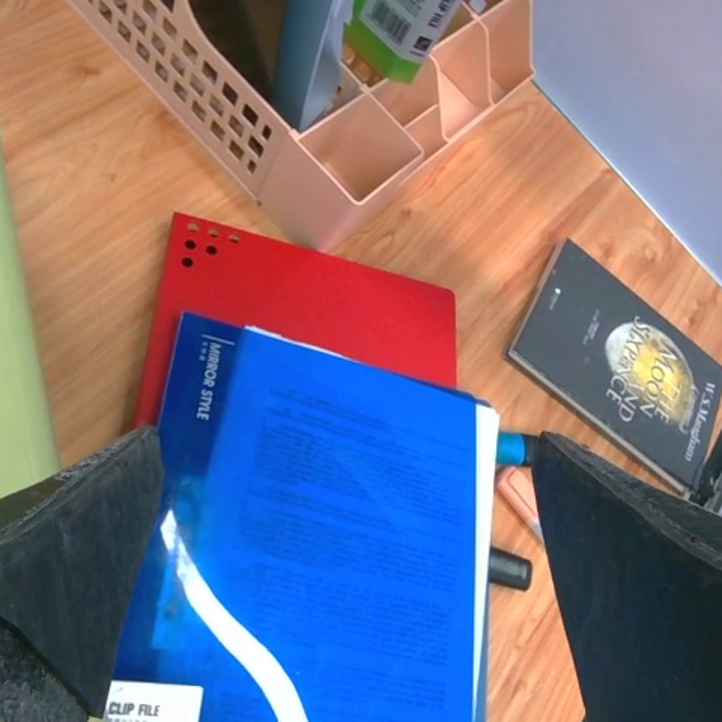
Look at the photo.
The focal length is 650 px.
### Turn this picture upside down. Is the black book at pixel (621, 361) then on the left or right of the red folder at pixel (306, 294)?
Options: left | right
left

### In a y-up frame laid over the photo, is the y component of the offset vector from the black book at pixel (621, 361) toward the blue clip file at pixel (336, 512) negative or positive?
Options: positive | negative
negative

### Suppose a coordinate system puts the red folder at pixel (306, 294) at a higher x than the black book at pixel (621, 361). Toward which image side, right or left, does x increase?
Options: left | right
left

